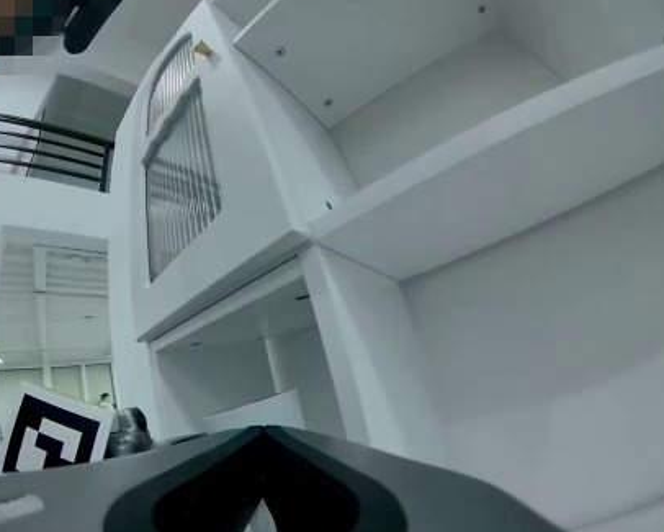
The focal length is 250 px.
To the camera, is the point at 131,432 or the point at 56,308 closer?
the point at 131,432

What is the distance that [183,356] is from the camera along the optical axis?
283mm

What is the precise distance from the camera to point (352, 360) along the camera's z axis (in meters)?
0.141

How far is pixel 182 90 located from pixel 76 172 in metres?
2.335

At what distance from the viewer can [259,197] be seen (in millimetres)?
171

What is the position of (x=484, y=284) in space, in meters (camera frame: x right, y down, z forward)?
(0.196, 0.017, 0.310)

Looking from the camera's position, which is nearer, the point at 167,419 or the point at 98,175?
the point at 167,419

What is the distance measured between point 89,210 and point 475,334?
7.136 feet

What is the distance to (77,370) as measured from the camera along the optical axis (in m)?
3.116

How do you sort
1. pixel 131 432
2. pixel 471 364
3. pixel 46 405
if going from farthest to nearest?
pixel 471 364, pixel 131 432, pixel 46 405

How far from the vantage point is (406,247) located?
0.228 meters

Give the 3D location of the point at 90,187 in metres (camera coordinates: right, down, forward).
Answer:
(-1.982, -0.793, 1.491)

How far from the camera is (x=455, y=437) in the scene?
283 mm

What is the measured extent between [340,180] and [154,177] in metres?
0.269

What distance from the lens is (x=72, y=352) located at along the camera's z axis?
268.8 cm

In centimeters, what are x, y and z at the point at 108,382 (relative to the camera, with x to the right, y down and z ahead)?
(-482.2, 244.7, 360.4)

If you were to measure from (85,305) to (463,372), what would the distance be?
342.3 cm

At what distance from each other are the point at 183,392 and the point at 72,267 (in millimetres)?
2365

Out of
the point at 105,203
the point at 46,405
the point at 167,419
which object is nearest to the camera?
the point at 46,405

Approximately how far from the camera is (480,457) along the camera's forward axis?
0.263 m

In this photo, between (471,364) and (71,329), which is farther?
(71,329)

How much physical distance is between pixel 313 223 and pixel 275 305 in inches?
3.49

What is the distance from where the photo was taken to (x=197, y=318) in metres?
0.213
